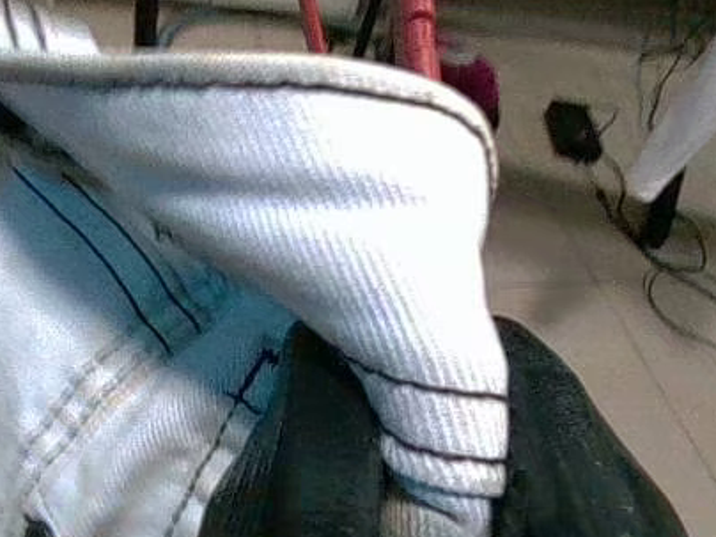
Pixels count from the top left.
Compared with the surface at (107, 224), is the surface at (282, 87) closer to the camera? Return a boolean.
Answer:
true
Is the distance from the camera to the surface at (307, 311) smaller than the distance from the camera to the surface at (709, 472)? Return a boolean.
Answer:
true
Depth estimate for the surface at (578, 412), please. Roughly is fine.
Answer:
around 66 millimeters
